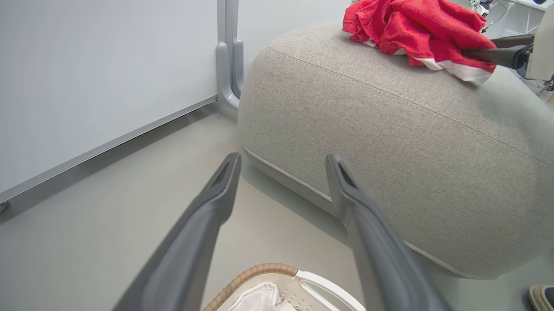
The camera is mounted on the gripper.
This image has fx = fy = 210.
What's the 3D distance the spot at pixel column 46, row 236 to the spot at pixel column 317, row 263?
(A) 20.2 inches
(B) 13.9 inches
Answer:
A
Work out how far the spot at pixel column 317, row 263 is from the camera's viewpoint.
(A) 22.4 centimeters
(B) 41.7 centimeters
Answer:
B
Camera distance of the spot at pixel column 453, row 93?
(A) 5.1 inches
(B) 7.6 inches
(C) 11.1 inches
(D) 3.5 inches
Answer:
C
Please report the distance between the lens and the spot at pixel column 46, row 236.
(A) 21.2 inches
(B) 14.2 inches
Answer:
B
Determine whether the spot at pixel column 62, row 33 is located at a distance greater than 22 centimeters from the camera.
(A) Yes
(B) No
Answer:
A
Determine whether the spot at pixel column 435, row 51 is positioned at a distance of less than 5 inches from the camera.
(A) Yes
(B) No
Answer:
B
